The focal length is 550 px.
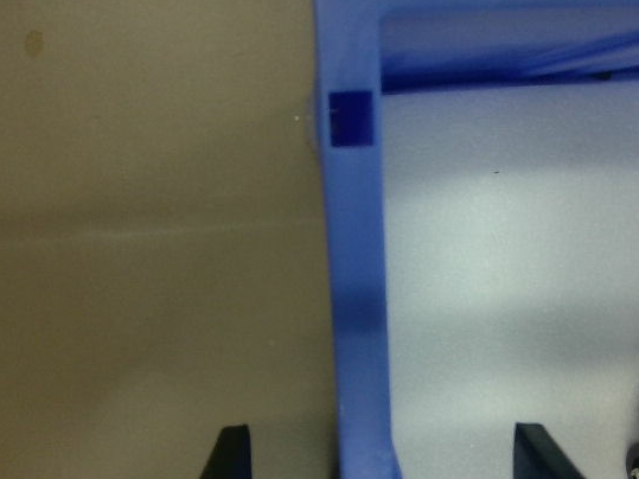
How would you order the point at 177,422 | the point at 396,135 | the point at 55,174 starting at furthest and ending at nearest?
the point at 177,422
the point at 55,174
the point at 396,135

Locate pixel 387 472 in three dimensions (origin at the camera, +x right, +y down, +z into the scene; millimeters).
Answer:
(15, 50, 117)

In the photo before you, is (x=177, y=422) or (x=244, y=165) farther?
(x=177, y=422)

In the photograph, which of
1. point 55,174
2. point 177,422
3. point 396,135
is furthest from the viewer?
point 177,422

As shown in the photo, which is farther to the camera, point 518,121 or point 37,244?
point 37,244

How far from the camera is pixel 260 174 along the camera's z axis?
23.6cm

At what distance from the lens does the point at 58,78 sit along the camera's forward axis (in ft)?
0.75

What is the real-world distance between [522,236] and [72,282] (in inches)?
7.56

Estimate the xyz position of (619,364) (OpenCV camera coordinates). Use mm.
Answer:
(132, 55, 235)

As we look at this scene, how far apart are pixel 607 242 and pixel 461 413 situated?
0.10 m

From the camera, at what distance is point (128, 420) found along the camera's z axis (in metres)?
0.26

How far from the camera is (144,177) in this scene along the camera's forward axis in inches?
9.26

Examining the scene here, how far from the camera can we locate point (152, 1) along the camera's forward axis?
22.3 cm

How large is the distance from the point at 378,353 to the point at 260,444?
17.1 centimetres

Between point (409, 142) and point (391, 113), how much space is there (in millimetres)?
13

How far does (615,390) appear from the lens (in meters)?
0.24

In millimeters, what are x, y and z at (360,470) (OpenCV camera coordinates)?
(9, 50, 117)

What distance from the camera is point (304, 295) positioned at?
24.5cm

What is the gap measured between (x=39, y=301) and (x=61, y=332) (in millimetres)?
16

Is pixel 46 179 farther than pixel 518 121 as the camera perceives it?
Yes

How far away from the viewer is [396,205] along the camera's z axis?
21.7 centimetres

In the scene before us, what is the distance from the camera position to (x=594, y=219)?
221mm

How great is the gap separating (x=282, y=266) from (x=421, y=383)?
79mm
